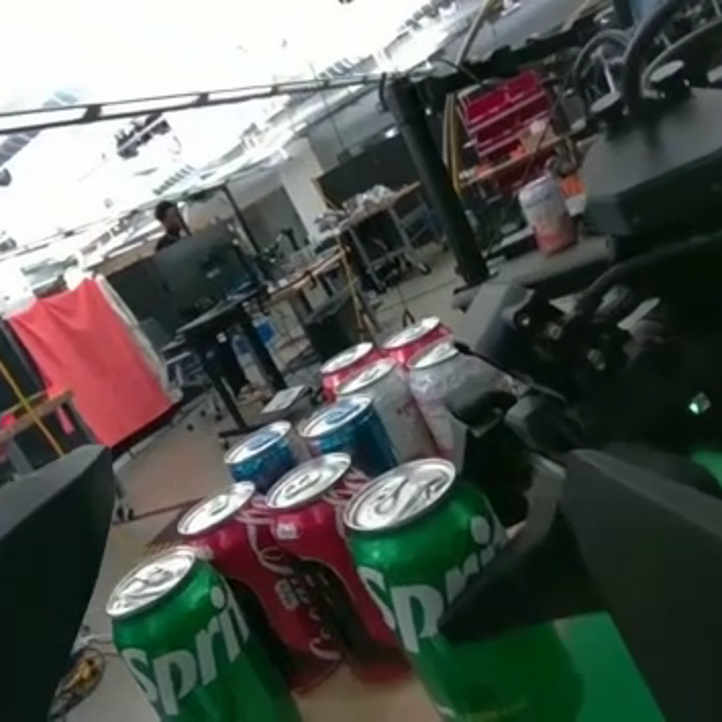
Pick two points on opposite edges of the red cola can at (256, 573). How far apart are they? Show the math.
Real span ~ 12.7 cm
Opposite edges: (209, 499), (323, 677)
Apparent span = sqrt((323 - 209)**2 + (677 - 499)**2) = 211 px
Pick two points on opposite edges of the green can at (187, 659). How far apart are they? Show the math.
Real span ~ 6.0 cm
Opposite edges: (141, 686), (247, 625)
Apparent span = sqrt((247 - 141)**2 + (686 - 625)**2) = 122 px
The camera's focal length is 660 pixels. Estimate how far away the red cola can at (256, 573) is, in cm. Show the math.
Depth = focal length * real span / apparent span = 660 * 12.7 / 211 = 39.7 cm
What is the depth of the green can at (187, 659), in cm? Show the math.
Depth = focal length * real span / apparent span = 660 * 6.0 / 122 = 32.5 cm
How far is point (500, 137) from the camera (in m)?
5.53
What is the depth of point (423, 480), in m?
0.29
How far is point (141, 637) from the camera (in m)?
0.32
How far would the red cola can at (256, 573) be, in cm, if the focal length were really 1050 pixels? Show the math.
Depth = focal length * real span / apparent span = 1050 * 12.7 / 211 = 63.2 cm
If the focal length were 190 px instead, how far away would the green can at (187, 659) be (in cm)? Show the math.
Depth = focal length * real span / apparent span = 190 * 6.0 / 122 = 9.3 cm
